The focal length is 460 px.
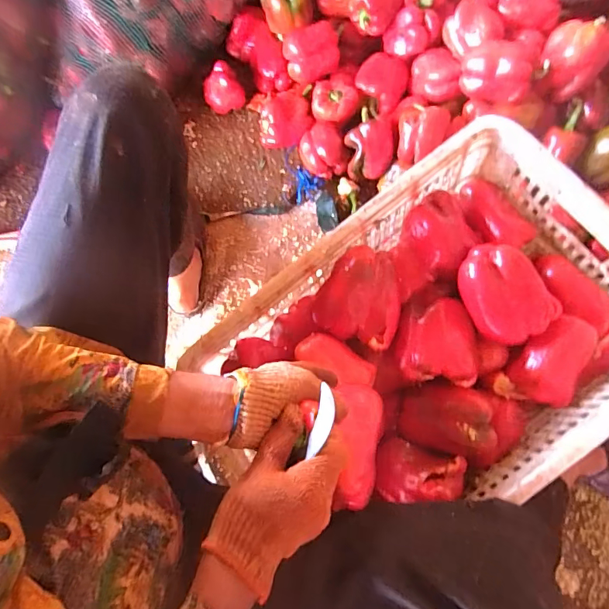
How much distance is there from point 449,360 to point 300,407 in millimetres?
238

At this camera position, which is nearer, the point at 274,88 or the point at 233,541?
the point at 233,541

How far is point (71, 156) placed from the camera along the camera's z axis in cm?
41.1

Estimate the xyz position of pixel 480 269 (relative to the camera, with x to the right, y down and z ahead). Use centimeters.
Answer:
(20.9, -4.1, 55.1)

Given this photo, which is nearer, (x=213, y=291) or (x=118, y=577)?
(x=118, y=577)

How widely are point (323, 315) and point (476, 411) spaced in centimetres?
22.1

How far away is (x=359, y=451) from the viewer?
0.443m

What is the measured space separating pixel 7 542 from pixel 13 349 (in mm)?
143

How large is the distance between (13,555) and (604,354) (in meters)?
0.642

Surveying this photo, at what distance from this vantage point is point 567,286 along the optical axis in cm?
60.1

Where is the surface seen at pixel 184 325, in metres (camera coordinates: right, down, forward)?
(-0.225, 0.040, 0.841)

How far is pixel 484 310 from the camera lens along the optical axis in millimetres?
553

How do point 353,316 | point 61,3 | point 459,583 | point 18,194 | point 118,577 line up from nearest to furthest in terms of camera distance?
1. point 118,577
2. point 459,583
3. point 353,316
4. point 61,3
5. point 18,194

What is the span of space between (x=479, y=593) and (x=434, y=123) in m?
0.780

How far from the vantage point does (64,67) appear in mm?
838

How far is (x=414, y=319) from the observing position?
579mm

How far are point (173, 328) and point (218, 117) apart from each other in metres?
0.464

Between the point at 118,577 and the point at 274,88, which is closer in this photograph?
the point at 118,577

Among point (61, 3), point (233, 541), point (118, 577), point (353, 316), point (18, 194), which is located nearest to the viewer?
point (118, 577)

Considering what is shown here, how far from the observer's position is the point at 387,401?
2.074 ft

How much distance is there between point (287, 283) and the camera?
0.550 meters

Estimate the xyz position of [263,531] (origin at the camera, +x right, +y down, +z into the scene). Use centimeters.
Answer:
(-3.2, 17.8, 34.8)

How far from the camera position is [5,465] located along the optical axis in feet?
1.028
